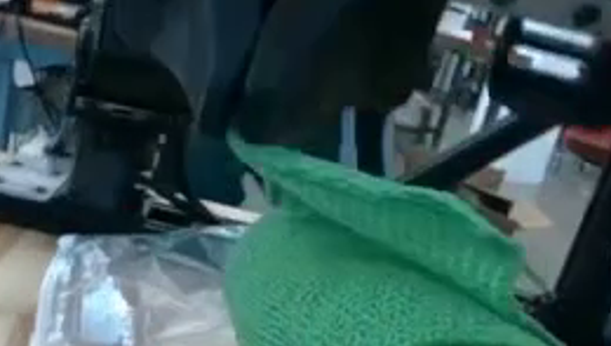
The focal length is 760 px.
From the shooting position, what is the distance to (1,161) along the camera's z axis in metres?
0.595

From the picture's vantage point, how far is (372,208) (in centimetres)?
11.0

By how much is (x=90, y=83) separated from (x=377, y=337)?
45.8cm

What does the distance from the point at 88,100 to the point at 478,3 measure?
375mm

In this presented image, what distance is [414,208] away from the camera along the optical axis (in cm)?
10.8

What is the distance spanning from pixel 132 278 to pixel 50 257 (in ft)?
0.245

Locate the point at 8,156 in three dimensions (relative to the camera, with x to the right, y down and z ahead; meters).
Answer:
(-0.246, -0.013, 0.622)

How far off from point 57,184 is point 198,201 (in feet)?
0.341

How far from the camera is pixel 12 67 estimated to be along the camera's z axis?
1946mm

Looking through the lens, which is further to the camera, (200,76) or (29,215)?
(29,215)

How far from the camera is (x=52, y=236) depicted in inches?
20.78

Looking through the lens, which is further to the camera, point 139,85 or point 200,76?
point 139,85

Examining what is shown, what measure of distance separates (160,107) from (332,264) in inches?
17.17

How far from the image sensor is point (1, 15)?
188.5cm

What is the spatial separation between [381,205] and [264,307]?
0.89 inches

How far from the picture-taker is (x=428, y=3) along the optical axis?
0.173 metres

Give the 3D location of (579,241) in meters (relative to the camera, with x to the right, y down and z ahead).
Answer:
(0.201, 0.051, 0.571)

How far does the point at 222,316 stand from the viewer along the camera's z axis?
17.55 inches

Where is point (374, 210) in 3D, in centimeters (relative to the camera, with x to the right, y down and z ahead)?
(1.0, 0.6, 11.0)

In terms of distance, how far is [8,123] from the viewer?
1.991 meters
